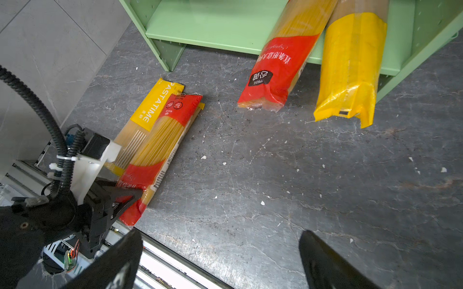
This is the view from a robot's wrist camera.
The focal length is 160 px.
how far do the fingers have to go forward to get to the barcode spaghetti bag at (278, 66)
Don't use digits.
one hundred eighty-eight millimetres

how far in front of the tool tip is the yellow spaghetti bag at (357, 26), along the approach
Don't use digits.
two hundred ten millimetres

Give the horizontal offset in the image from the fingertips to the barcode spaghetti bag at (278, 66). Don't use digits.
right by seventy-seven millimetres

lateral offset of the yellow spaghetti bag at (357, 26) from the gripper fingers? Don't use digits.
right by one hundred eighty-six millimetres

